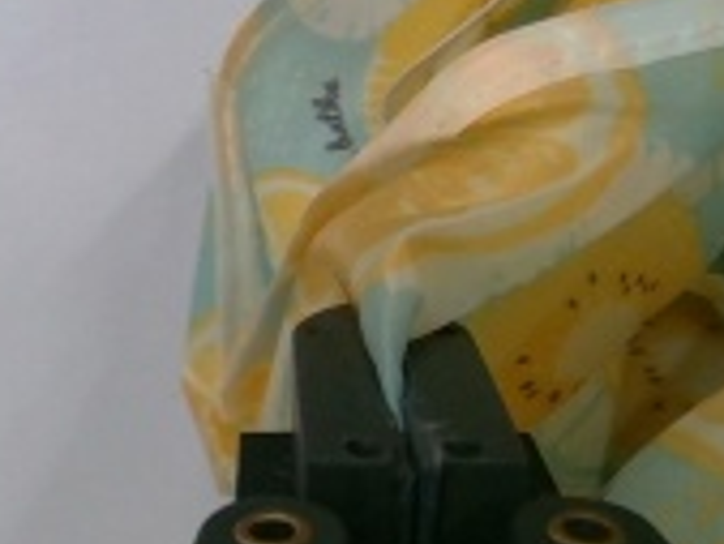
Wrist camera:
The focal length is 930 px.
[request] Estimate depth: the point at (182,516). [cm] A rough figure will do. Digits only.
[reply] 19
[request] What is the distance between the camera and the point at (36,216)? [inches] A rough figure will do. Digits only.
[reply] 9
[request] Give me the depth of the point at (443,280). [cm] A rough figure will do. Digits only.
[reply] 11
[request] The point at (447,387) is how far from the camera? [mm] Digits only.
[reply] 91
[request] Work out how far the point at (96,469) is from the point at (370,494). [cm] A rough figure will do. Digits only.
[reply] 14
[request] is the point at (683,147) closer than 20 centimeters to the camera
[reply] yes
